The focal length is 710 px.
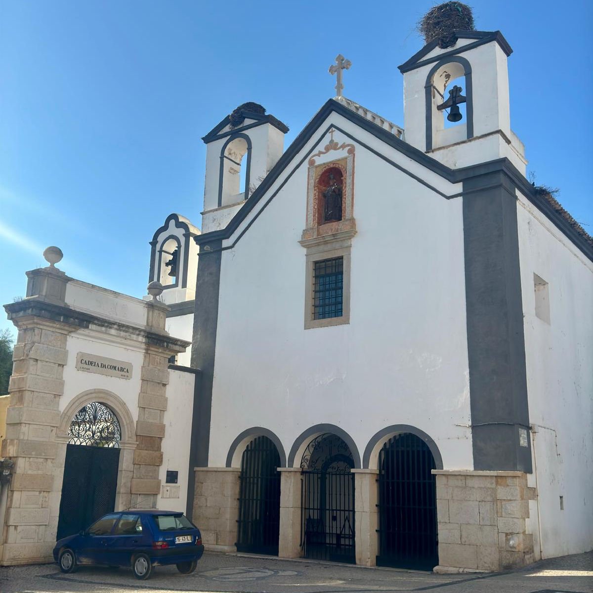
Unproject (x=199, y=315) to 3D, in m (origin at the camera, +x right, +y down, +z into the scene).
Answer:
(-2.58, 0.51, 18.80)

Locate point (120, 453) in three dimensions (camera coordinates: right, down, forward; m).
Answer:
(-3.89, 3.46, 15.62)

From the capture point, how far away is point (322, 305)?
1659 centimetres

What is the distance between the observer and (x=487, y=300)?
14008 millimetres

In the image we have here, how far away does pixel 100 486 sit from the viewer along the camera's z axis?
49.5 ft

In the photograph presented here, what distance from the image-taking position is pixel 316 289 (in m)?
16.8

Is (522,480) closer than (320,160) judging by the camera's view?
Yes

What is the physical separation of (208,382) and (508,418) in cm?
771

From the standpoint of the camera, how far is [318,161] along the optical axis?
1758 centimetres

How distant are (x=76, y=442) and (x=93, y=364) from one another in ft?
5.39

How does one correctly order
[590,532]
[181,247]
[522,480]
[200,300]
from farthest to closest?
[181,247] → [200,300] → [590,532] → [522,480]

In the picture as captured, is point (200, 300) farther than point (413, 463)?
Yes

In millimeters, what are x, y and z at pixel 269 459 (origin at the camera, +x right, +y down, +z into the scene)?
(-644, 3904, 16922)

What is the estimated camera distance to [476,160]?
1508 cm

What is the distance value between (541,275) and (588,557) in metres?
5.96

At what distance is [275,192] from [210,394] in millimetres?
5372

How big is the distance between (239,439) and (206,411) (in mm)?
1270

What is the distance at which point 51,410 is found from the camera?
557 inches

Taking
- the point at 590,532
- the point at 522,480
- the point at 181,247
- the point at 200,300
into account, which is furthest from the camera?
the point at 181,247

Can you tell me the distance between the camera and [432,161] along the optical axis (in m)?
15.5

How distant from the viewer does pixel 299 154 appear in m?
18.0

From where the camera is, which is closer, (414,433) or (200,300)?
(414,433)

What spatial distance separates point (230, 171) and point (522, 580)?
13.3 meters
